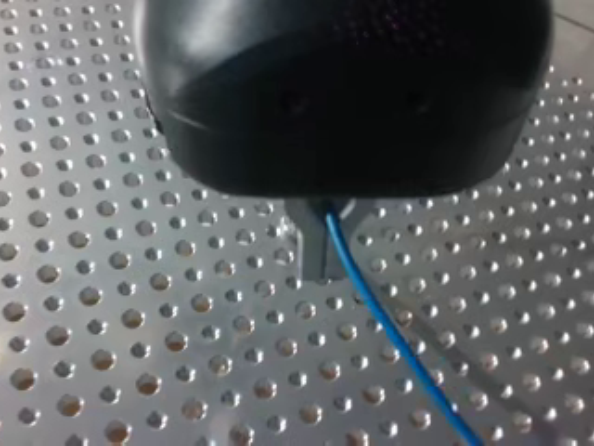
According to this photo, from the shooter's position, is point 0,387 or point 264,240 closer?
point 0,387

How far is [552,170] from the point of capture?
1.074 feet

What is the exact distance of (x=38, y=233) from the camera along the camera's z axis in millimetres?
240

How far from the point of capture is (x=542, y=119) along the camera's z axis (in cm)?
35.2

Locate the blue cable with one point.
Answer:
(398, 341)

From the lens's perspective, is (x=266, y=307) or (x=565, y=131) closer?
(x=266, y=307)

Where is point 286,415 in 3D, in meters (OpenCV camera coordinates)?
(-0.004, 0.075, 0.217)

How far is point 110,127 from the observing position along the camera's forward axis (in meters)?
0.281

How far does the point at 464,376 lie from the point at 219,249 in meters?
0.120

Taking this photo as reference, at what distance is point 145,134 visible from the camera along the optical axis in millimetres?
285

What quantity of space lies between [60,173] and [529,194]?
0.242 m

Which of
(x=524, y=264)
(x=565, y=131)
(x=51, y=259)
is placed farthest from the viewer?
(x=565, y=131)

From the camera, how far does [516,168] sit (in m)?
0.322

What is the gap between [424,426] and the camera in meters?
0.225

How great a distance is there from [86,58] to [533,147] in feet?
0.842

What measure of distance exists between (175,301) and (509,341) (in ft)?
0.491

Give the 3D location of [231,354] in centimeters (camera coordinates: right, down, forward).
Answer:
(-2.7, 5.3, 22.6)

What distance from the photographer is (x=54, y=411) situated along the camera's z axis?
0.200 meters
